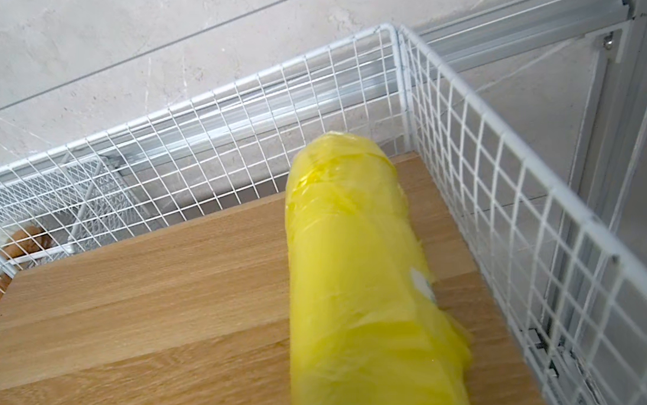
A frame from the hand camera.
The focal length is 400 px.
- For this image, is the camera closer to the spot at pixel column 94, row 73 or not, when compared with the spot at pixel column 335, row 298?
- No
- Need depth of the spot at pixel column 292, row 223 from the camera. Give it in mm.
- About 170 millimeters from the camera.
- is the spot at pixel column 353, row 87 more distant from the lens than the spot at pixel column 358, row 271
- Yes
- Relative to the camera, is the spot at pixel column 510, row 362 farther off than the spot at pixel column 523, row 29?
- No
